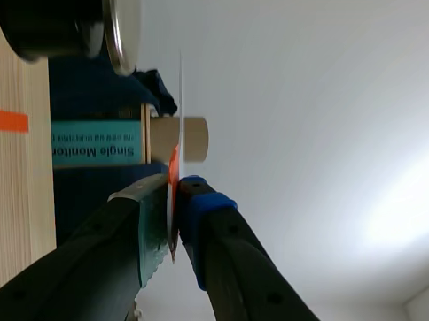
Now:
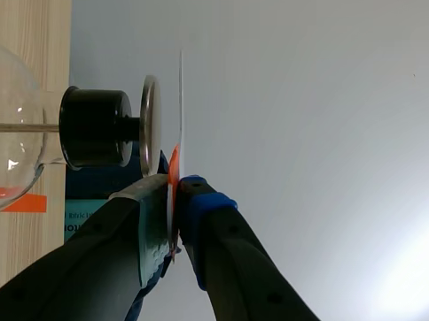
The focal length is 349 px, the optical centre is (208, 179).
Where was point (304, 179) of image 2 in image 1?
[309, 107]
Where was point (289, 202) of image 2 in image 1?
[291, 130]
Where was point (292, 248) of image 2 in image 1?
[291, 177]
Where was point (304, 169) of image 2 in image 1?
[309, 95]
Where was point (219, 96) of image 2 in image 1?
[221, 10]
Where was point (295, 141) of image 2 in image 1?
[302, 63]
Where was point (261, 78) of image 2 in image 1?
out of view
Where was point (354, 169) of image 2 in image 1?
[362, 96]
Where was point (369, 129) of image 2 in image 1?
[383, 52]
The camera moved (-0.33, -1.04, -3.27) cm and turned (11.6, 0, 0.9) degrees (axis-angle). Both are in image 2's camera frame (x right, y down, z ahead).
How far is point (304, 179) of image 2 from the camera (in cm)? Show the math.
In image 1: (309, 107)
Lens distortion: small
Corrected for the turn = (309, 107) rotated by (-11.6, 0, -0.9) degrees = (306, 177)
Parallax in x = 306 - 304 = 2 px, too small to triangulate
Estimated depth ≈ 111.1 cm
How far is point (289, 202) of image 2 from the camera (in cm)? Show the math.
In image 1: (291, 130)
Lens distortion: small
Corrected for the turn = (291, 130) rotated by (-11.6, 0, -0.9) degrees = (290, 200)
Parallax in y = 200 - 202 = -2 px, too small to triangulate
Estimated depth ≈ 116.8 cm
